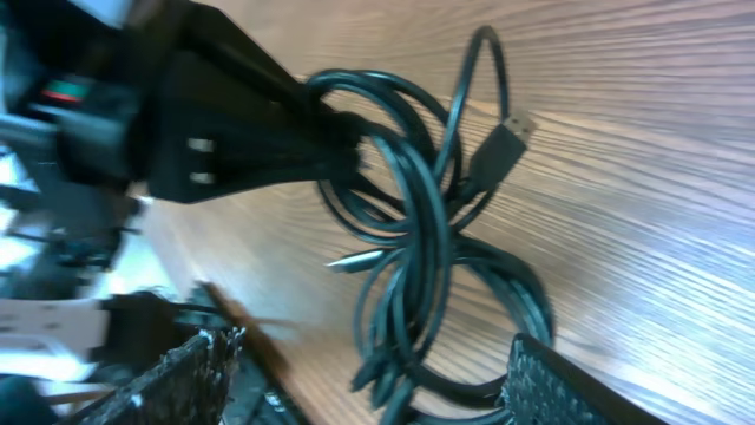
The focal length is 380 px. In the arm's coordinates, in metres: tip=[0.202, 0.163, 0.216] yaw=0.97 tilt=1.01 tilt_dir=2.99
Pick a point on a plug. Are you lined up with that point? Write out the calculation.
Plug: pixel (501, 149)
Where the gripper would land if it went straight down: (558, 376)
Error right in the picture ≈ 0.026 m, ignoring height (the point only appears left of the landing spot because of the viewpoint)
Error up in the picture ≈ 0.079 m
Picture right, in the arm's axes = (cos(yaw), sin(yaw)) = (cos(0.97), sin(0.97)) = (0.565, 0.825)
Picture up, in the arm's axes = (-sin(yaw), cos(yaw)) = (-0.825, 0.565)
Move = error right * picture right + error up * picture up = 0.026 * (0.565, 0.825) + 0.079 * (-0.825, 0.565) = (-0.050, 0.066) m
Target = tip + move = (0.202, 0.163) + (-0.050, 0.066) = (0.152, 0.229) m
Distance to move = sqrt((-0.050)^2 + 0.066^2) = 0.083 m
Lined up (within 0.02 m)? 0.083 >= 0.02, so no
